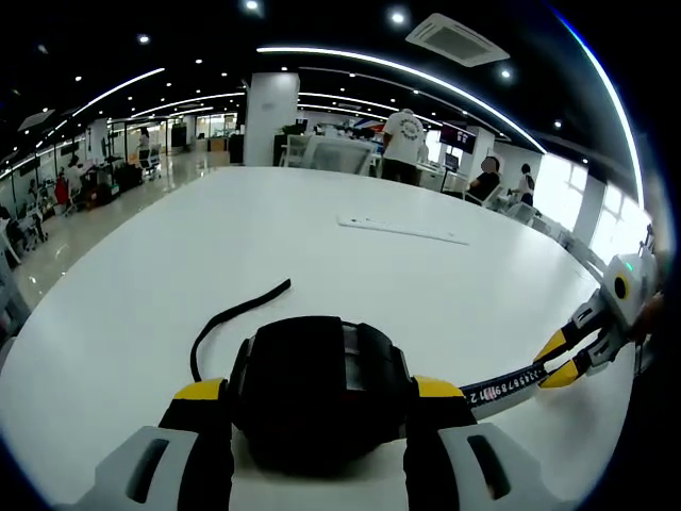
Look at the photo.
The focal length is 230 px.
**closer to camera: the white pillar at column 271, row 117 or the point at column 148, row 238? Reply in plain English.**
The point at column 148, row 238 is closer.

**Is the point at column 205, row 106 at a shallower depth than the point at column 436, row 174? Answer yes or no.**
No.

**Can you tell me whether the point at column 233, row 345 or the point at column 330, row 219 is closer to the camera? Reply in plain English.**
The nearer one is the point at column 233, row 345.

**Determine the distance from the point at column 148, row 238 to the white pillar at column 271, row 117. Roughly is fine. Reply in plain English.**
roughly 5.4 m

